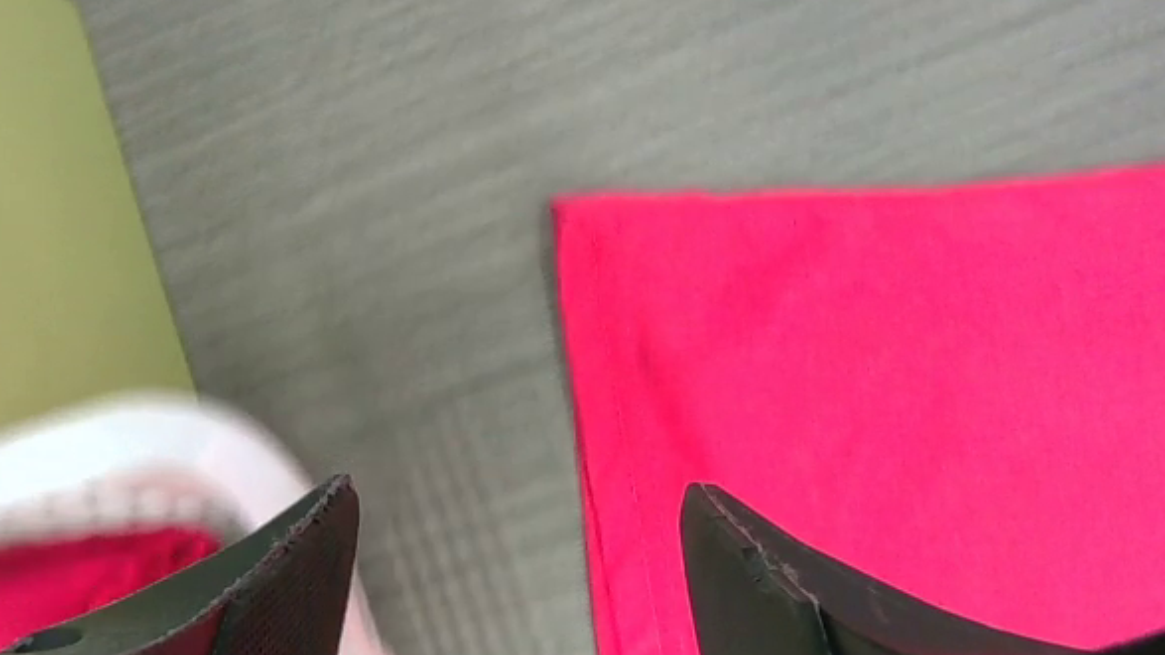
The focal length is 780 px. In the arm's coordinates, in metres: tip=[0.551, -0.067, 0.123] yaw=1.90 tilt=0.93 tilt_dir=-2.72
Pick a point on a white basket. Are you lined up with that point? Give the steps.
White basket: pixel (151, 457)
Spot straight below the gripper: (567, 475)
Error right in the picture: about -0.072 m
Error up in the picture: about 0.008 m
Picture right, in the arm's axes = (cos(yaw), sin(yaw)) = (cos(1.90), sin(1.90)) = (-0.323, 0.946)
Picture up, in the arm's axes = (-sin(yaw), cos(yaw)) = (-0.946, -0.323)
Move = error right * picture right + error up * picture up = -0.072 * (-0.323, 0.946) + 0.008 * (-0.946, -0.323) = (0.016, -0.071) m
New position = tip + move = (0.551, -0.067) + (0.016, -0.071) = (0.567, -0.138) m
Distance to move = sqrt(0.016^2 + (-0.071)^2) = 0.073 m
Lined up (within 0.02 m)? 0.073 >= 0.02, so no
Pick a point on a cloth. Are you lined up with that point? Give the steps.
Cloth: pixel (927, 378)
Spot straight below the gripper: (567, 475)
Error right in the picture: about 0.108 m
Error up in the picture: about 0.030 m
Picture right, in the arm's axes = (cos(yaw), sin(yaw)) = (cos(1.90), sin(1.90)) = (-0.323, 0.946)
Picture up, in the arm's axes = (-sin(yaw), cos(yaw)) = (-0.946, -0.323)
Move = error right * picture right + error up * picture up = 0.108 * (-0.323, 0.946) + 0.030 * (-0.946, -0.323) = (-0.063, 0.092) m
New position = tip + move = (0.551, -0.067) + (-0.063, 0.092) = (0.488, 0.025) m
Distance to move = sqrt((-0.063)^2 + 0.092^2) = 0.112 m
Lined up (within 0.02 m)? 0.112 >= 0.02, so no
